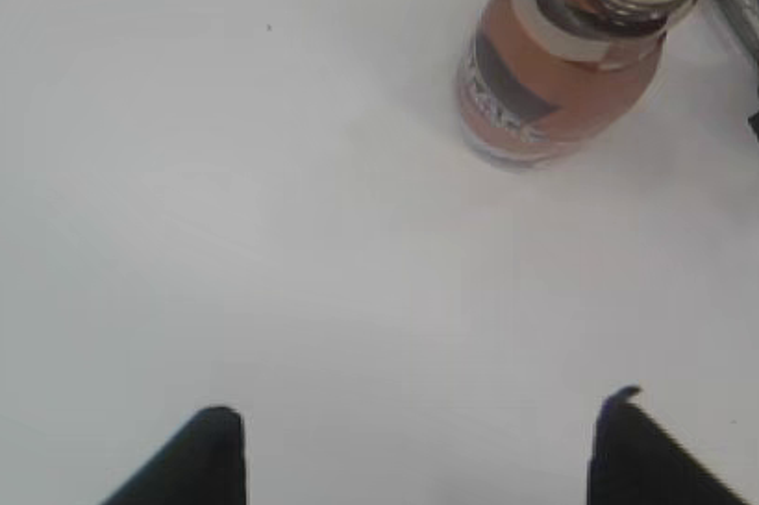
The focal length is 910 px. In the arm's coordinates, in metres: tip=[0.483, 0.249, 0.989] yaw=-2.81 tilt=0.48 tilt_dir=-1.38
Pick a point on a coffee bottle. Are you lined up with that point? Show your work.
Coffee bottle: at (578, 39)
Spot straight below the gripper: (367, 378)
Offset right in the picture ≈ 0.051 m
Offset up in the picture ≈ 0.095 m
Picture right, in the arm's axes = (cos(yaw), sin(yaw)) = (cos(-2.81), sin(-2.81)) = (-0.946, -0.326)
Picture up, in the arm's axes = (-sin(yaw), cos(yaw)) = (0.326, -0.946)
Move = offset right * picture right + offset up * picture up = 0.051 * (-0.946, -0.326) + 0.095 * (0.326, -0.946) = (-0.017, -0.106) m
Goal = tip + move = (0.483, 0.249) + (-0.017, -0.106) = (0.466, 0.143) m
Length of the move = sqrt((-0.017)^2 + (-0.106)^2) = 0.107 m
Lined up (within 0.02 m)? 0.107 >= 0.02, so no
